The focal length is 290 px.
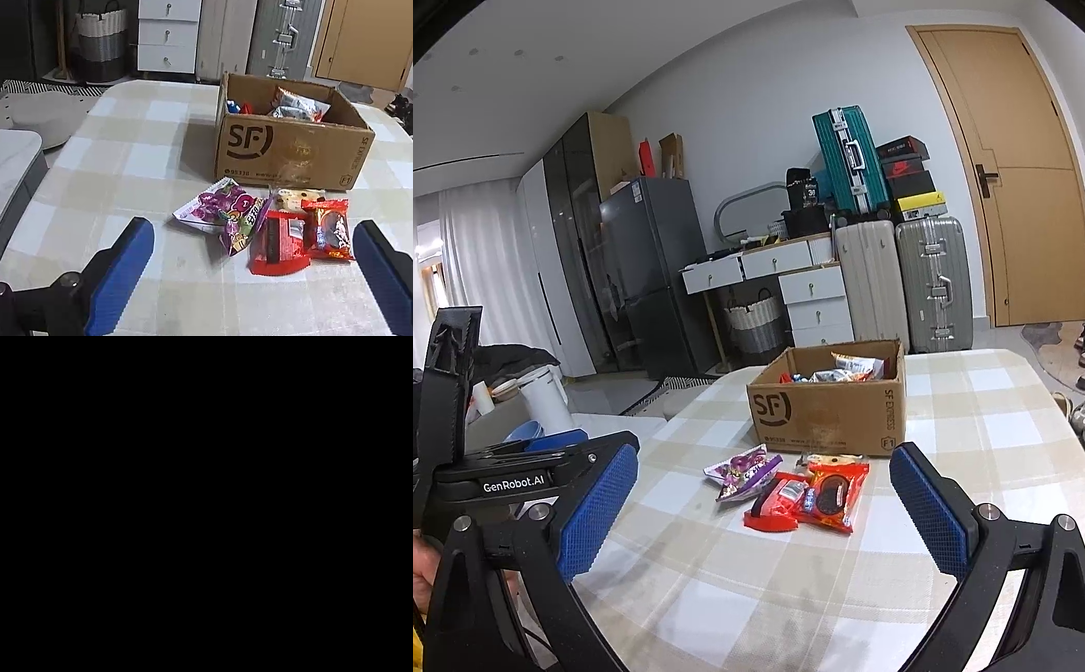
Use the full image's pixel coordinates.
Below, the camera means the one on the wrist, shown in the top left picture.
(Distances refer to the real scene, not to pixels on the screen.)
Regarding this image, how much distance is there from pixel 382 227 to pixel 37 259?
0.438 m

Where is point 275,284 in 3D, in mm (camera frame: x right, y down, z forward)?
(68, 123, 277)

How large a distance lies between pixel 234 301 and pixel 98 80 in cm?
167.6

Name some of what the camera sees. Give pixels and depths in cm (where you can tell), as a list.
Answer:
- cardboard SF box (294,150): 34.8 cm
- checked table (150,140): 46.6 cm
- purple snack bag (228,216): 30.6 cm
- red cookie pack (328,229): 29.9 cm
- pale cookie pack (299,197)

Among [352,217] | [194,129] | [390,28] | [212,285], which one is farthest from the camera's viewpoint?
[390,28]

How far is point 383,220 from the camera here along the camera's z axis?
0.343m

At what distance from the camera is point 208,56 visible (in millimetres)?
1540

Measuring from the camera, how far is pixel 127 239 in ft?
0.339

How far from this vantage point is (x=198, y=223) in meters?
0.318

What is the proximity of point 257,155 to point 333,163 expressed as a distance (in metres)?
0.104

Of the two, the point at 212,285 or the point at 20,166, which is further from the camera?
the point at 20,166

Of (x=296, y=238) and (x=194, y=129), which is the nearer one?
(x=296, y=238)

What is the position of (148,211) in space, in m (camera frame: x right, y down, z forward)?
(-0.072, 0.054, 0.349)

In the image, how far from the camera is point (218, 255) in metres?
0.305

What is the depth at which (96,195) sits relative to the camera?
36.2 cm

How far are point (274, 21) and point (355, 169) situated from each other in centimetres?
129.4

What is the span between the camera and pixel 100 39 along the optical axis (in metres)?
1.480

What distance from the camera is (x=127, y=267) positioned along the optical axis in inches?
3.79
